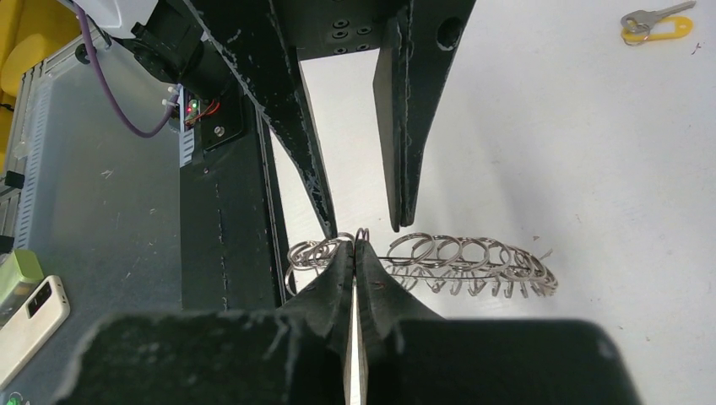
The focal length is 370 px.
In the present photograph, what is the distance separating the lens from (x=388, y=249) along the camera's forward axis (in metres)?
0.350

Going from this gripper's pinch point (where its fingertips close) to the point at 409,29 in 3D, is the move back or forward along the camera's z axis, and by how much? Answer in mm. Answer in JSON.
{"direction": "back", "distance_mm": 49}

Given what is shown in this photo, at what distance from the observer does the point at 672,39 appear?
1.014 feet

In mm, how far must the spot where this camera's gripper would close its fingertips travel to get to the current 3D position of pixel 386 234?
210

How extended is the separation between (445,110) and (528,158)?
95 millimetres

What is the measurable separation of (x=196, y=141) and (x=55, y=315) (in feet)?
1.015

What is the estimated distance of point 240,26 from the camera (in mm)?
93

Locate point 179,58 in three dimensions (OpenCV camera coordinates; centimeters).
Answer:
(-21.3, -17.4, 42.9)

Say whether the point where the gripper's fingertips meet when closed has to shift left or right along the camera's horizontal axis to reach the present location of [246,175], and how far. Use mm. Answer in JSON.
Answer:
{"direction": "left", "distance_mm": 137}

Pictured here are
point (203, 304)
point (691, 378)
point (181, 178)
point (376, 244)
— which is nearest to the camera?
point (691, 378)

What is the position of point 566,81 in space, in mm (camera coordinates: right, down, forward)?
(192, -115, 333)

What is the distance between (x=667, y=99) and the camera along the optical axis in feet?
0.974

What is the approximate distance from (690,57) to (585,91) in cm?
7.8

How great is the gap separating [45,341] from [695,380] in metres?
0.716

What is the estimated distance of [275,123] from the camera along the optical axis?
0.115m

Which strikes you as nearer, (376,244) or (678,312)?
(678,312)

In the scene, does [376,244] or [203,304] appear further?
[203,304]

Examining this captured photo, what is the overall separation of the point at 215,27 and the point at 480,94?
1.051 feet

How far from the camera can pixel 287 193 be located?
419 millimetres

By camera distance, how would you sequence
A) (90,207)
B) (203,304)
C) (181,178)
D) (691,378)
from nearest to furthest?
(691,378), (203,304), (181,178), (90,207)

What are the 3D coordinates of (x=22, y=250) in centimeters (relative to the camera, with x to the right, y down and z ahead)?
(-52.9, 7.0, 56.7)

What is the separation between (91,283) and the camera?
507 mm

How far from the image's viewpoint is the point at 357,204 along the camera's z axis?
1.242 ft

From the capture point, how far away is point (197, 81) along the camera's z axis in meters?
0.475

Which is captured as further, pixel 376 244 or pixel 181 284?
pixel 181 284

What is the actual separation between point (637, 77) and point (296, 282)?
1.200ft

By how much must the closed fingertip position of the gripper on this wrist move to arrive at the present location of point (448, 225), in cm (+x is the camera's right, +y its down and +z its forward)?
(8.4, 0.1, 18.6)
